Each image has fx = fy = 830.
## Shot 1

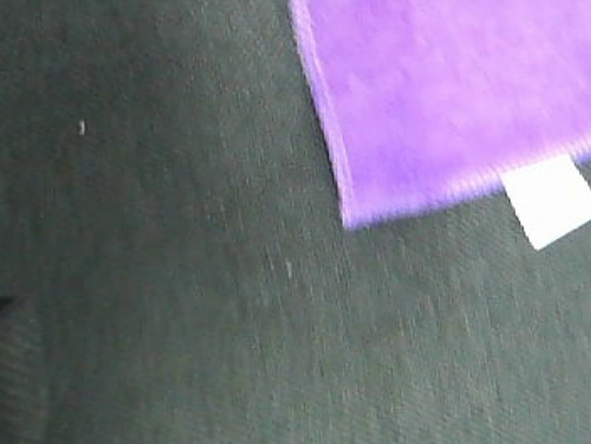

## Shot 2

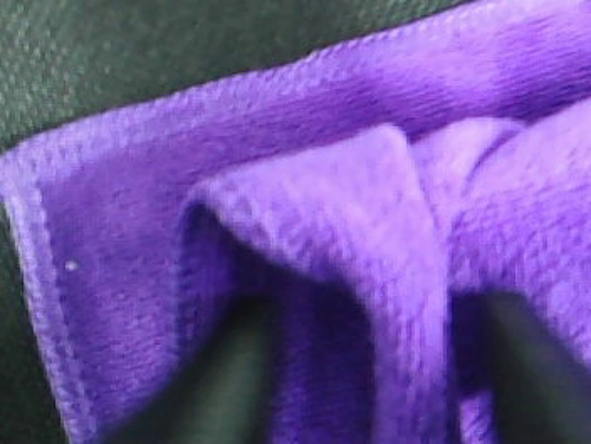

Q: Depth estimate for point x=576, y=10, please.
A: Somewhere near 14.7cm.
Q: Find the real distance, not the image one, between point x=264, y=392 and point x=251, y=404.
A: About 0.8cm.
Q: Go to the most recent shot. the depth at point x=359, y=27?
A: Depth: 14.5cm.
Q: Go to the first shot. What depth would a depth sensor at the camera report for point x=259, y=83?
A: Looks like 22.2cm.
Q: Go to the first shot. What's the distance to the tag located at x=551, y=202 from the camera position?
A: Approximately 25.7cm.
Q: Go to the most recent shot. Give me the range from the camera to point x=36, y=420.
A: About 14.4cm.
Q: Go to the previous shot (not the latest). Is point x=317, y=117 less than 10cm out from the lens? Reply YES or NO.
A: NO
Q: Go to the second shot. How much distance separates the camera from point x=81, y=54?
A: It's about 14.0cm away.
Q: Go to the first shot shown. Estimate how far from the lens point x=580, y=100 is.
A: 25.7cm.
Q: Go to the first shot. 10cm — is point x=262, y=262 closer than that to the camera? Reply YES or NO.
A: NO
